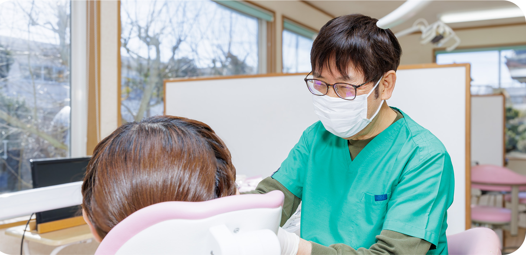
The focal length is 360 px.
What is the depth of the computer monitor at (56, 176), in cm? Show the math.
Endpoints: (59, 157), (59, 219)
True size ≈ 25.4 cm
Size in pixels = 219 - 157 = 62 px
Distance = focal length * true size / size in pixels = 360 * 25.4 / 62 = 147.5 cm
